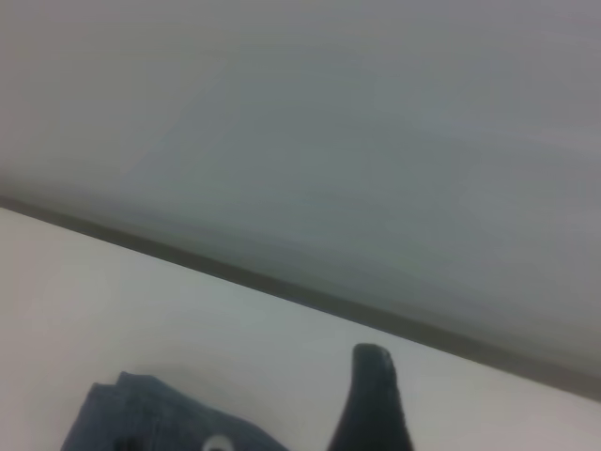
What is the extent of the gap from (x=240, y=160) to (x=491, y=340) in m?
0.38

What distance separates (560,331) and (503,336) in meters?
0.07

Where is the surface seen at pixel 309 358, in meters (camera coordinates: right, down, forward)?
(0.017, 0.153, 0.680)

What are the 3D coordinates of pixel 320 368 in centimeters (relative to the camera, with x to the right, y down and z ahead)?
(3.0, 16.2, 67.0)

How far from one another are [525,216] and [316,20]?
258mm

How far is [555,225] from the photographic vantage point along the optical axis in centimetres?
52.0

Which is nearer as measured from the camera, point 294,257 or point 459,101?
point 459,101

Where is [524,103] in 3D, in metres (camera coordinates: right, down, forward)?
(0.174, -0.096, 0.437)

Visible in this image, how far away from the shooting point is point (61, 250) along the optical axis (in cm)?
83.2

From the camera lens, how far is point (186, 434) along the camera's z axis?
58.3cm

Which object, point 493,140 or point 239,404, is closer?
point 493,140

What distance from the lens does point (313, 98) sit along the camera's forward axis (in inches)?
20.44

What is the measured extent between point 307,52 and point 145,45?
17.6cm

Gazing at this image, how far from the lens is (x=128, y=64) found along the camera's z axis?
0.59 metres

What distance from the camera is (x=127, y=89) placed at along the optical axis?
0.63 metres

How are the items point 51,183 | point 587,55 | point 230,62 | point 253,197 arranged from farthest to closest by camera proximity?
1. point 51,183
2. point 253,197
3. point 230,62
4. point 587,55

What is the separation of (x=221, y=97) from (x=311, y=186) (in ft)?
0.45

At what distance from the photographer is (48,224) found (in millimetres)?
865

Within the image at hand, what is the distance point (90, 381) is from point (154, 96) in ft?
1.17

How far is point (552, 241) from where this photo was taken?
0.54 metres

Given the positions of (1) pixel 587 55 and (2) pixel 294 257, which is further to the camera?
(2) pixel 294 257

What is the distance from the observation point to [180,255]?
2.955 feet

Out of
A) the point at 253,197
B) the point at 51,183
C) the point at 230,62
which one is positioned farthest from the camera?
the point at 51,183
